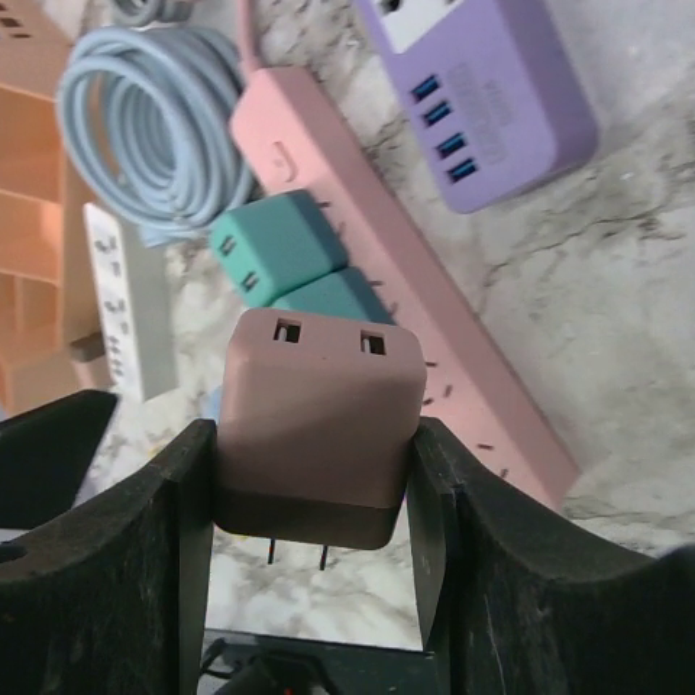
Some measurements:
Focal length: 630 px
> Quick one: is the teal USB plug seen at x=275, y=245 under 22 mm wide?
no
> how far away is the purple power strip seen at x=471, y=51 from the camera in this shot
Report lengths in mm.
202
